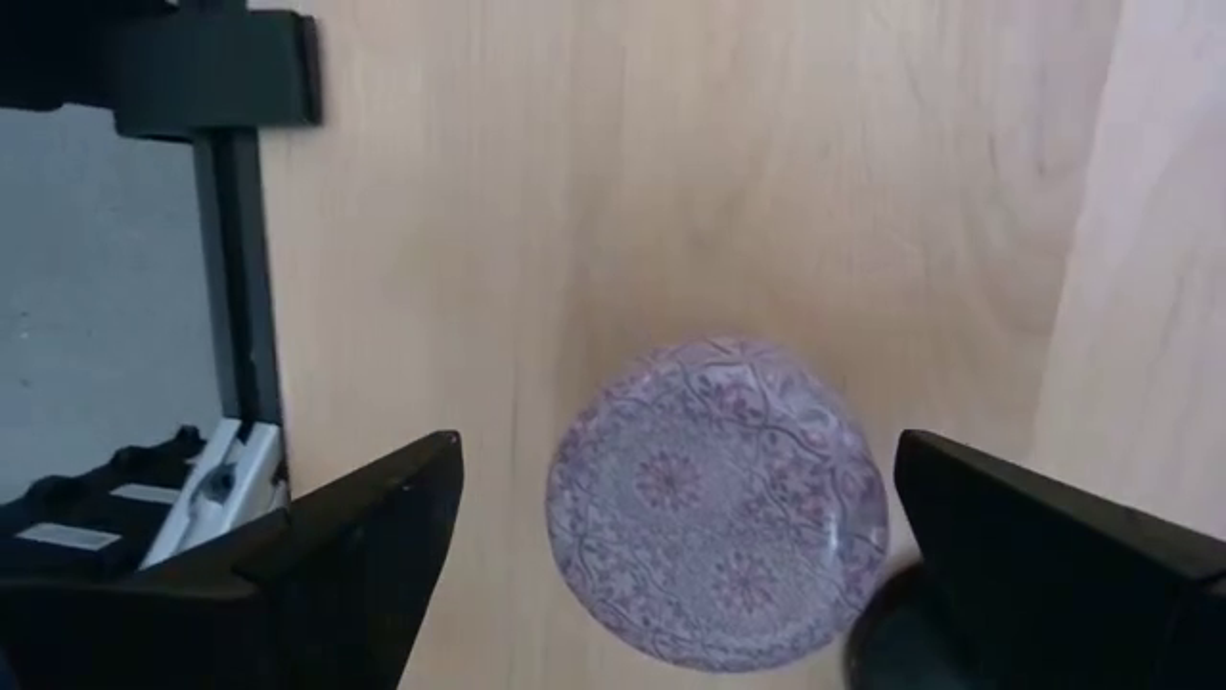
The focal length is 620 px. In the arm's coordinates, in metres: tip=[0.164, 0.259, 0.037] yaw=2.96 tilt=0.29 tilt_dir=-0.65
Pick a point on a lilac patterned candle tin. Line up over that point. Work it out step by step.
Lilac patterned candle tin: pixel (717, 495)
Spot straight below the gripper: (676, 452)
Offset right in the image ≈ 0.007 m
Offset up in the image ≈ -0.007 m
Image right, in the arm's axes = (cos(yaw), sin(yaw)) = (cos(2.96), sin(2.96)) = (-0.984, 0.181)
Image up, in the arm's axes = (-sin(yaw), cos(yaw)) = (-0.181, -0.984)
Move = offset right * image right + offset up * image up = 0.007 * (-0.984, 0.181) + (-0.007) * (-0.181, -0.984) = (-0.006, 0.008) m
Goal = tip + move = (0.164, 0.259) + (-0.006, 0.008) = (0.158, 0.267) m
Length of the move = sqrt((-0.006)^2 + 0.008^2) = 0.010 m
Lined up before the move (within 0.02 m)? 0.010 < 0.02, so yes
